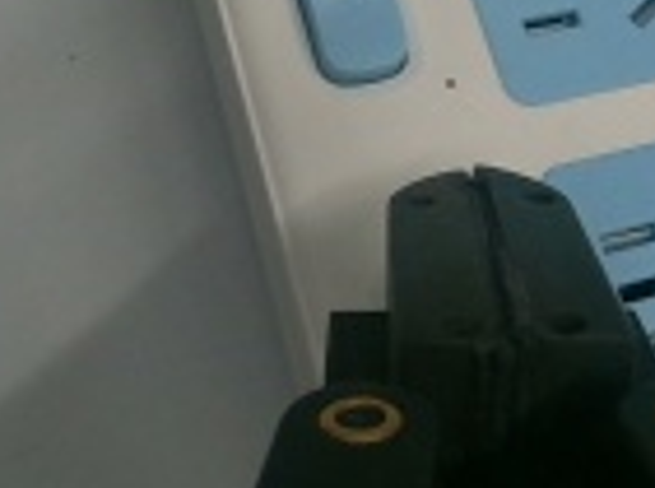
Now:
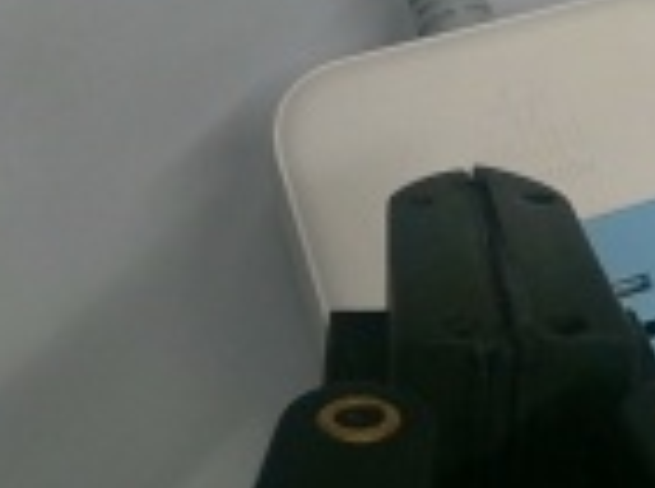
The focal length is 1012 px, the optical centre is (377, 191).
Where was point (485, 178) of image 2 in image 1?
on the gripper
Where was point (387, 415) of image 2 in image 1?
on the gripper
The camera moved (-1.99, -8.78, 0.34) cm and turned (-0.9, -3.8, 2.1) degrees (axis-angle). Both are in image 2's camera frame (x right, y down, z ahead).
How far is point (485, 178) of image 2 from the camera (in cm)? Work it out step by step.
Match in image 1: it moves with the camera, so can't triangulate
Depth ≈ 11.0 cm
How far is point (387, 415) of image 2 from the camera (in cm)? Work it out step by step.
Match in image 1: it moves with the camera, so can't triangulate
Depth ≈ 7.3 cm
